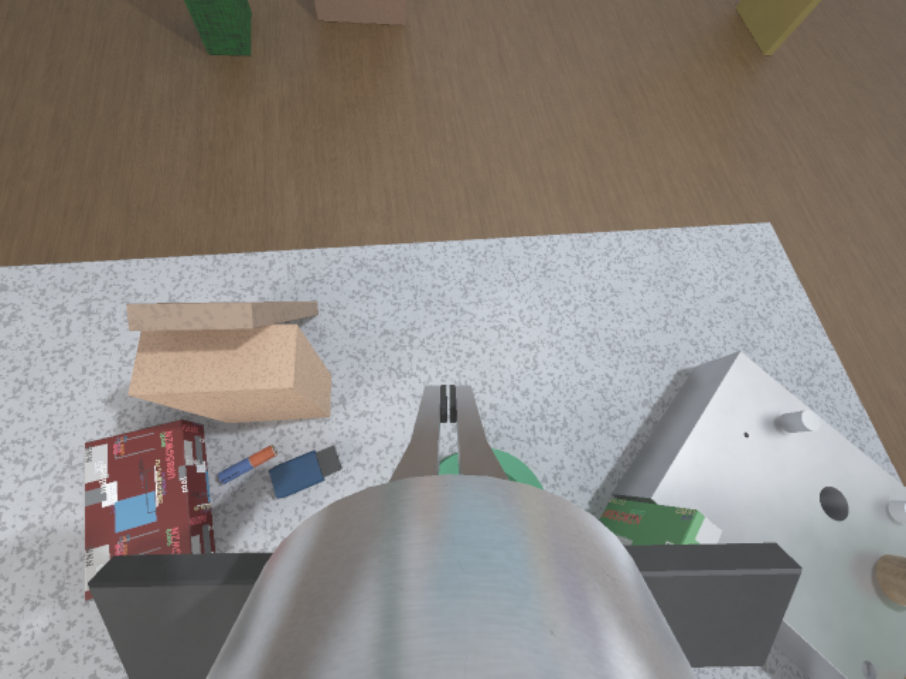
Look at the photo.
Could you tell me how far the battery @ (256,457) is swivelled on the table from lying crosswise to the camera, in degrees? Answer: 31
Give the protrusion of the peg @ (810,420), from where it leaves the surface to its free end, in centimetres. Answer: 1.9
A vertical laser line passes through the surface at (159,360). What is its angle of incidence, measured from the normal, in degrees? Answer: 0
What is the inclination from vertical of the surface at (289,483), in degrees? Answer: 88
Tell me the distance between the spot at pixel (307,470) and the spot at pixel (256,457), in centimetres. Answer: 4.3
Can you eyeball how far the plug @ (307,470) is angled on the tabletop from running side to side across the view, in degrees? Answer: 24
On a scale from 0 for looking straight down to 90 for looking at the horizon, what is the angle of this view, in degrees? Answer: 21
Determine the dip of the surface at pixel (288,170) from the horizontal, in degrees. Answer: 0
